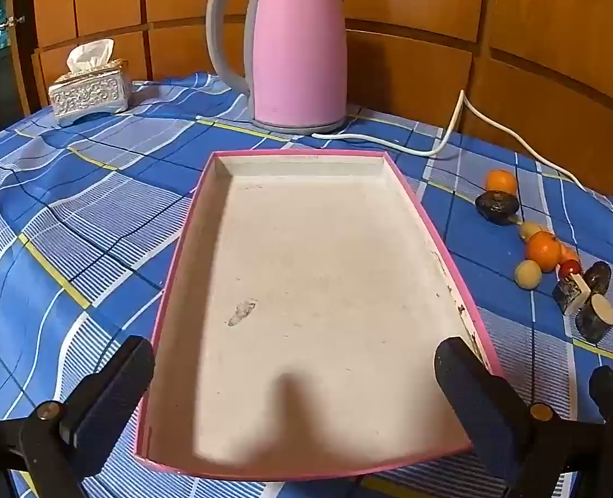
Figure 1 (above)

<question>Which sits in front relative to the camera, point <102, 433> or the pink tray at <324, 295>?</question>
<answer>point <102, 433></answer>
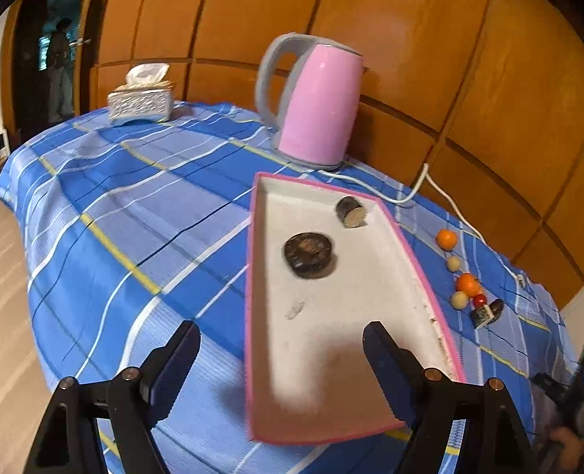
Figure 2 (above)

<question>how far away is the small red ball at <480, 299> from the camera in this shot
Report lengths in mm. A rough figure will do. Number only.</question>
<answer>288</answer>
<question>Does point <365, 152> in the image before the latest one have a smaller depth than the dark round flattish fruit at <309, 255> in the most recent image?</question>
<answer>No.</answer>
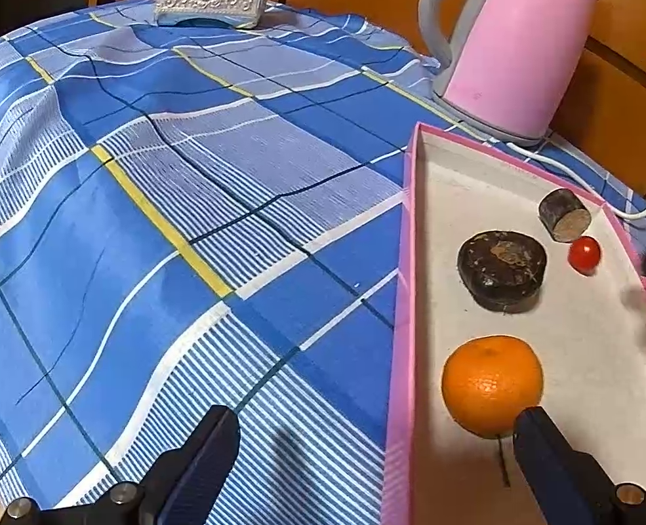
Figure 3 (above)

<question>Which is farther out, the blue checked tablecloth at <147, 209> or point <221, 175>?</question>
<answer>point <221, 175></answer>
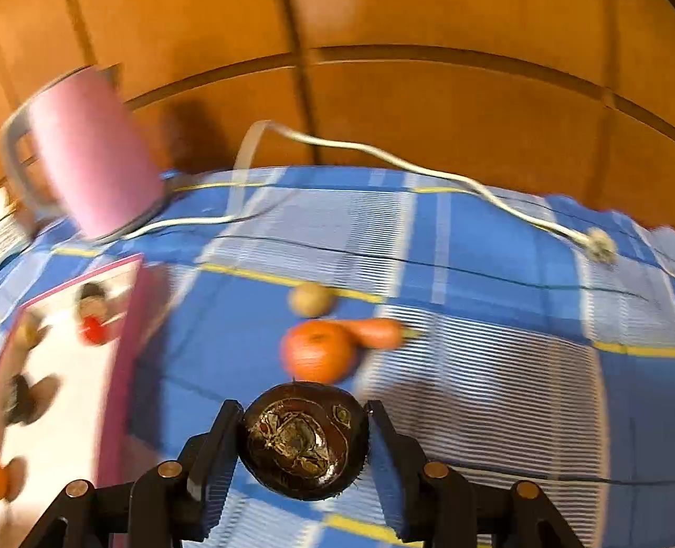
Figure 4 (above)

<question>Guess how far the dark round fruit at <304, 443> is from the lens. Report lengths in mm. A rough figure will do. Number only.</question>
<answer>86</answer>
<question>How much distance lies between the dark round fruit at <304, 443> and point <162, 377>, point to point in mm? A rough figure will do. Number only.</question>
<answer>161</answer>
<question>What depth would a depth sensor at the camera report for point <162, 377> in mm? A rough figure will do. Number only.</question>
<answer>197</answer>
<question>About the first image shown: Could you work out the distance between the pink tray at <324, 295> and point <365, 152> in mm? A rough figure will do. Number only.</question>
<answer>188</answer>
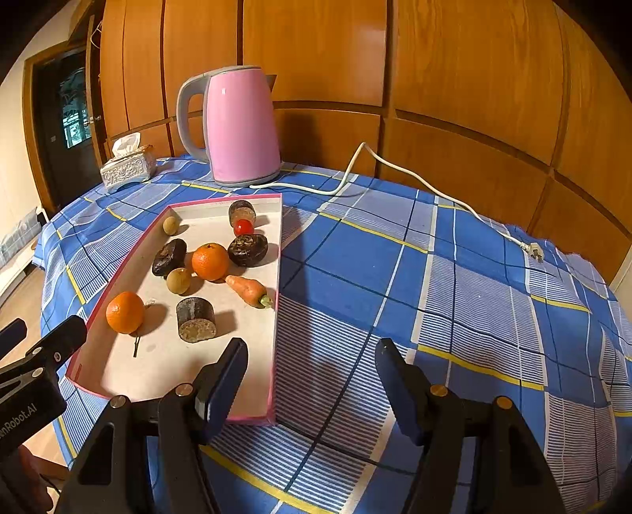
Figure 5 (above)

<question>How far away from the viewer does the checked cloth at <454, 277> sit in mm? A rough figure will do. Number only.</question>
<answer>269</answer>
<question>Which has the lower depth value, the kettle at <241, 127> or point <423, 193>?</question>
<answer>kettle at <241, 127></answer>
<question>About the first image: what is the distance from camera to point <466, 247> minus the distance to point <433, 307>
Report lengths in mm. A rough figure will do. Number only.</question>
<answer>62</answer>
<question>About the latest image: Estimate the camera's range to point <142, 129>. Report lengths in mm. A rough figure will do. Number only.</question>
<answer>726</answer>
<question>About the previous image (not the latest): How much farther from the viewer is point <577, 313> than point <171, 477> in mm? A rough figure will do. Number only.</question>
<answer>153</answer>
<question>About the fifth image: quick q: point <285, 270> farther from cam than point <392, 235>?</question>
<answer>No.</answer>
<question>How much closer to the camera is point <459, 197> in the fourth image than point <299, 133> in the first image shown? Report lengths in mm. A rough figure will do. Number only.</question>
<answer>123</answer>
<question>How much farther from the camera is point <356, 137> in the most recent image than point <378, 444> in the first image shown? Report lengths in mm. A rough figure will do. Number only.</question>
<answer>311</answer>
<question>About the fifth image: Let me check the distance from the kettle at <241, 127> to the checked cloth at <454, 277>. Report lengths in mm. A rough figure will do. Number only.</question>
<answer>417</answer>
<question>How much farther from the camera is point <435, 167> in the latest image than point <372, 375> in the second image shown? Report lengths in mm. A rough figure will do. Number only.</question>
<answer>255</answer>
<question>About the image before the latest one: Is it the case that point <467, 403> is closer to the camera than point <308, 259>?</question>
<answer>Yes.</answer>
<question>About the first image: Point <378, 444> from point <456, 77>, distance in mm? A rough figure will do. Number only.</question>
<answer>542</answer>
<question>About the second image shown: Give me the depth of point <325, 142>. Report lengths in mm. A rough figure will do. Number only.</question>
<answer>413</answer>
